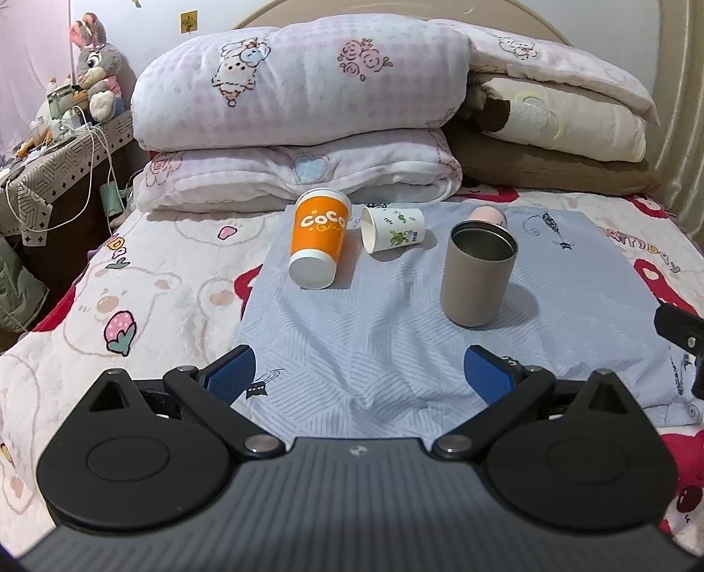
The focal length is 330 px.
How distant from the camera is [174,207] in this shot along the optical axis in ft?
1.93

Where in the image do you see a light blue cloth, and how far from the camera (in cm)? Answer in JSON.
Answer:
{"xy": [396, 335], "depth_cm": 36.0}

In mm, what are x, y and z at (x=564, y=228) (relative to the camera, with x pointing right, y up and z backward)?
(392, 81, -524)

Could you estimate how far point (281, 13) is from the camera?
0.77 meters

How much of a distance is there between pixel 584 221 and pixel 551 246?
0.517 ft

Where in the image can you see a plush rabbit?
[95,66]

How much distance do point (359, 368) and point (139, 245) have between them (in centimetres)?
48.8

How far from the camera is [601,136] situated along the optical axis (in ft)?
1.83

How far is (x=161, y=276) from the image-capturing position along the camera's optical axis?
463 millimetres

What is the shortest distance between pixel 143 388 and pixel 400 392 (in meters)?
0.26

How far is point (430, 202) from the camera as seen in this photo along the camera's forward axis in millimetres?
585

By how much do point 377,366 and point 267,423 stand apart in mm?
126

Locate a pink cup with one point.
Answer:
(487, 216)

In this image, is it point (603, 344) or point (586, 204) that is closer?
point (603, 344)

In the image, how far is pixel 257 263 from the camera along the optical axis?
19.67 inches

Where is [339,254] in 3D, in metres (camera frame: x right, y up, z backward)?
(-0.022, 0.023, -0.428)

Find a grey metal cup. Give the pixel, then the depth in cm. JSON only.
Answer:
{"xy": [478, 273], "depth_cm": 31.0}

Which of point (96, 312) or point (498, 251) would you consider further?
point (96, 312)

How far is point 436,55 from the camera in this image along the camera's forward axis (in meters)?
0.44

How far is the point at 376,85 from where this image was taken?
459mm

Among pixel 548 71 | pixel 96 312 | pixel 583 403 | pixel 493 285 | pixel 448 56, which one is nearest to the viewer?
pixel 583 403
